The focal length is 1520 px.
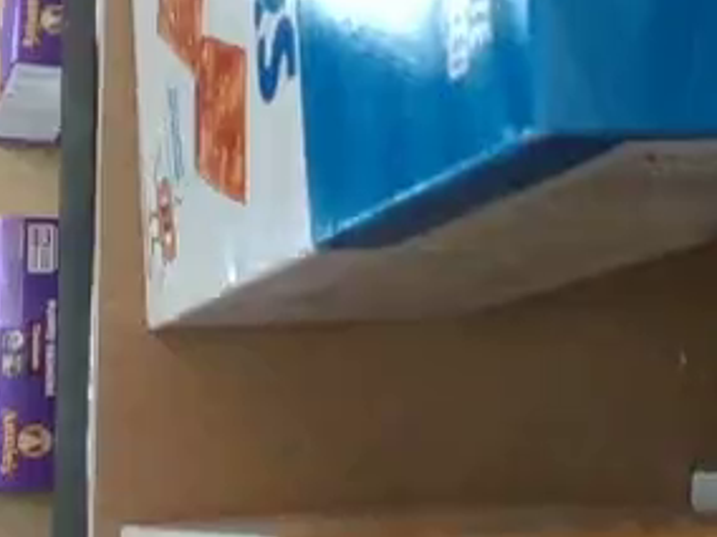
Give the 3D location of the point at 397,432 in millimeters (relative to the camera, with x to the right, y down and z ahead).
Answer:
(9, 38, 356)

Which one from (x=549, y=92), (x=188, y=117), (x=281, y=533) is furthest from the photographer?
(x=188, y=117)

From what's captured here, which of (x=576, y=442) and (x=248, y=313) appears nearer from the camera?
(x=248, y=313)

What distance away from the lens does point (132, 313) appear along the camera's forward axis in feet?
1.12

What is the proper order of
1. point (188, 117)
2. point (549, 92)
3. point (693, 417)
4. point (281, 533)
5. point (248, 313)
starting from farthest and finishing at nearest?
point (693, 417)
point (248, 313)
point (188, 117)
point (281, 533)
point (549, 92)

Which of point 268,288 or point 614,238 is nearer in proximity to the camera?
point 614,238

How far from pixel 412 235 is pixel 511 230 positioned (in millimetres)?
14

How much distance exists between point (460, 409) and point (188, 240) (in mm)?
96

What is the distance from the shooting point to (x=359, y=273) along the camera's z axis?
0.825 feet

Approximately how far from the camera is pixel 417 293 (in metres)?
0.30

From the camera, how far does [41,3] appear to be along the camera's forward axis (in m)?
0.81

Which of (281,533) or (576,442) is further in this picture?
(576,442)

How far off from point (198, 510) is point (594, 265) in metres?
0.12

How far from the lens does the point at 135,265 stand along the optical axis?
1.129 ft

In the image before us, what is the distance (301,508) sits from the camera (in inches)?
13.67

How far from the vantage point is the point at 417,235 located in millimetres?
209

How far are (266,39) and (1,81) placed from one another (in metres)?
0.66

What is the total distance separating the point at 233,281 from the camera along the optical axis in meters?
0.26

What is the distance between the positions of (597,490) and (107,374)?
4.80 inches

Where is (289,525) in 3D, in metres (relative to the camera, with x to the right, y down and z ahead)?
(-0.011, 0.041, 0.245)

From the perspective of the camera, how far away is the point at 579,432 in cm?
37.1

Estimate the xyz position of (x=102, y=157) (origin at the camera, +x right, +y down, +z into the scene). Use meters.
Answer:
(-0.058, -0.025, 0.349)

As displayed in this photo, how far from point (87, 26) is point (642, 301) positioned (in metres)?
0.16
